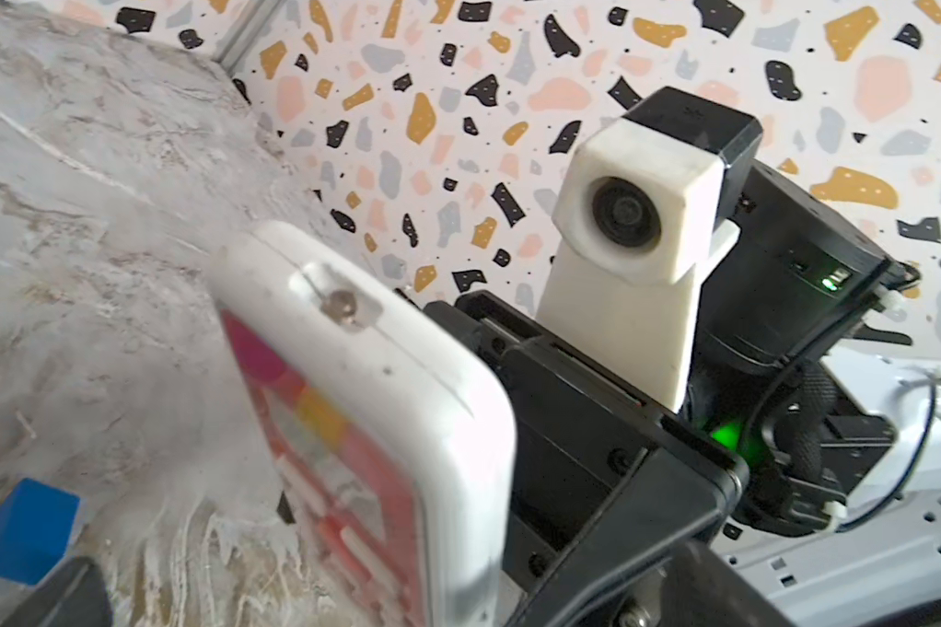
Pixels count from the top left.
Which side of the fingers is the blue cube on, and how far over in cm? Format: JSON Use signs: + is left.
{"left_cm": 16}
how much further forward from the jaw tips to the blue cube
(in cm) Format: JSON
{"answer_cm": 13}
